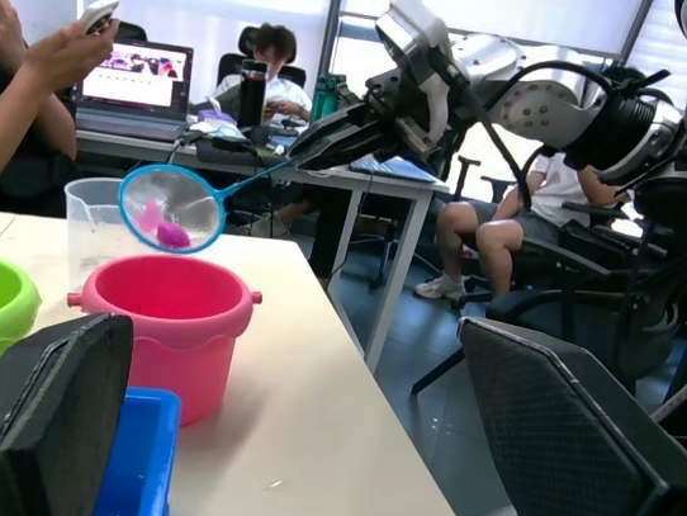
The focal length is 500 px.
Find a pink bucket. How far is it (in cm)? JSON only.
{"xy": [175, 323], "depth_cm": 32.3}
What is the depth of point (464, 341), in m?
0.103
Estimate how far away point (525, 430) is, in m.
0.078
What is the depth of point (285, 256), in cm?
74.0
